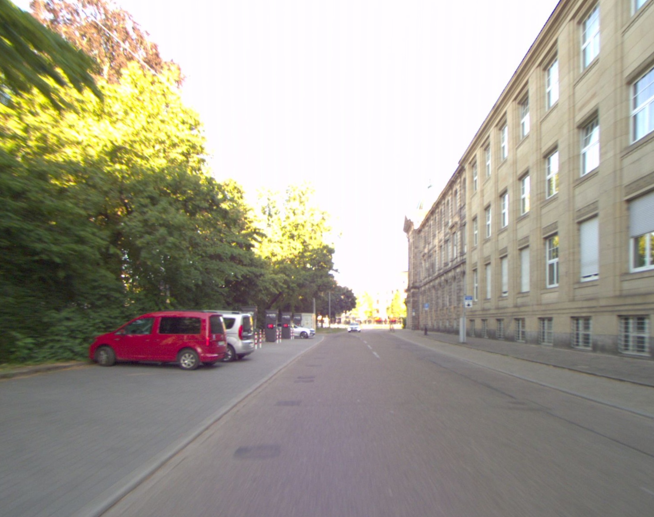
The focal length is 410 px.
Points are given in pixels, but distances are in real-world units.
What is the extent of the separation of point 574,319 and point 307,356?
12154mm

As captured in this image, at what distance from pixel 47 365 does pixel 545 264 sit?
22192 millimetres

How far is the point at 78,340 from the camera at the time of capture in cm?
1340

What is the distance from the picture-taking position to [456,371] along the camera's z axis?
504 inches

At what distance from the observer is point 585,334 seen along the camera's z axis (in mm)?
16783

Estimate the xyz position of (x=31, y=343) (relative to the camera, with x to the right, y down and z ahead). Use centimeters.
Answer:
(-856, 254, 1166)

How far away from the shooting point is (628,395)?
332 inches

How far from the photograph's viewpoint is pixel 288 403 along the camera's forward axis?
8.08 meters

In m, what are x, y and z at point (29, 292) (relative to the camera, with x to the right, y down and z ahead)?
(-8.56, 1.08, 11.86)

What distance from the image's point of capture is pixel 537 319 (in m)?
21.0

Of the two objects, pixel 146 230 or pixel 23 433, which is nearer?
pixel 23 433

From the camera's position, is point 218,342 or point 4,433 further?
point 218,342

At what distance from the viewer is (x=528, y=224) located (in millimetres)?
23582

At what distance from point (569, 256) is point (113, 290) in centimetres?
1929

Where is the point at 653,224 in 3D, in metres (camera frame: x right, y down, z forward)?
(10.99, -1.02, 13.92)

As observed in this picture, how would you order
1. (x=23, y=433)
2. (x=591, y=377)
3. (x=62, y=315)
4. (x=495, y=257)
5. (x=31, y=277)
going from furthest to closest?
1. (x=495, y=257)
2. (x=62, y=315)
3. (x=31, y=277)
4. (x=591, y=377)
5. (x=23, y=433)

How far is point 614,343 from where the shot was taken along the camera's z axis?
575 inches

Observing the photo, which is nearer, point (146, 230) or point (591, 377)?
point (591, 377)

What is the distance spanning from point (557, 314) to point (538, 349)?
1863mm

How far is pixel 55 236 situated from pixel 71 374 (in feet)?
14.2

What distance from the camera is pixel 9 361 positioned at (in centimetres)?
1079

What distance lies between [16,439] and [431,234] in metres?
54.7

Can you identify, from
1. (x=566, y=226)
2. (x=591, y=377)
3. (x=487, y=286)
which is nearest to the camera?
(x=591, y=377)
